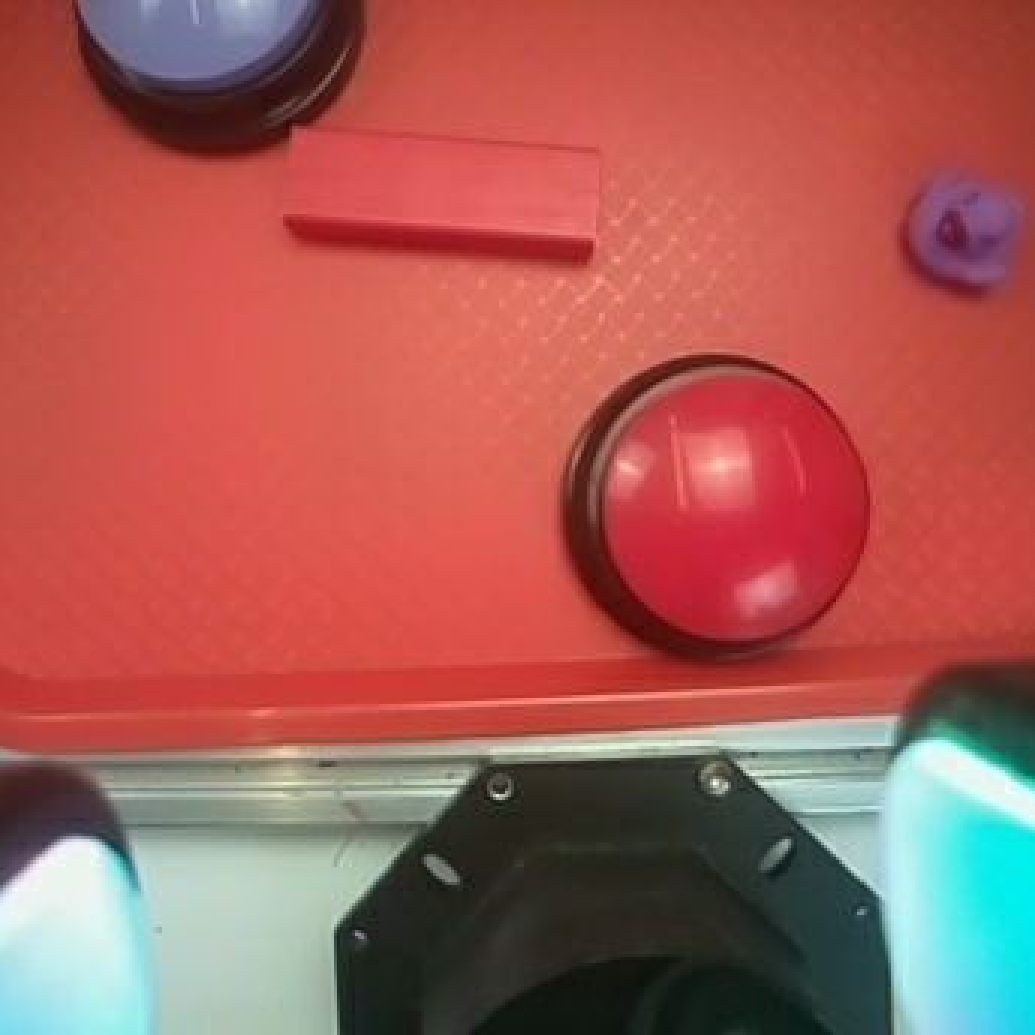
1. I need the width of the duck.
[a] 7.4 centimetres
[b] 3.4 centimetres
b
